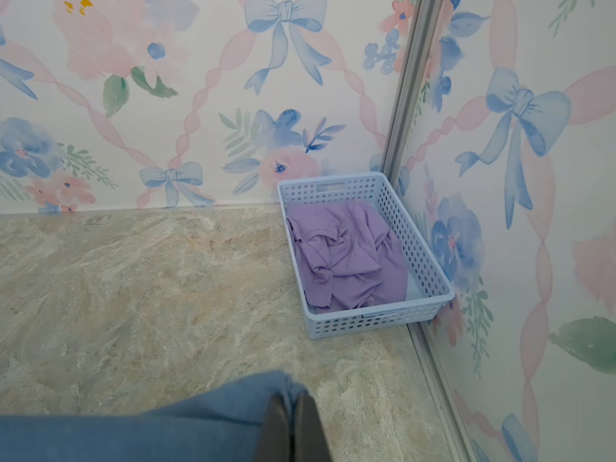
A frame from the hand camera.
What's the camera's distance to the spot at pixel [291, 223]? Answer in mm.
661 millimeters
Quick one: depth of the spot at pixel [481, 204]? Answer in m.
0.477 meters
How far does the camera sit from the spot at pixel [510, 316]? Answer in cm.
43.0 centimeters
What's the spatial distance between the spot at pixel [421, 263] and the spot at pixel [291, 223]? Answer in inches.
10.3 inches
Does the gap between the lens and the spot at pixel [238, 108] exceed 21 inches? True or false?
true
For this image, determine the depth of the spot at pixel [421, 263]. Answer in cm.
64.4 centimeters
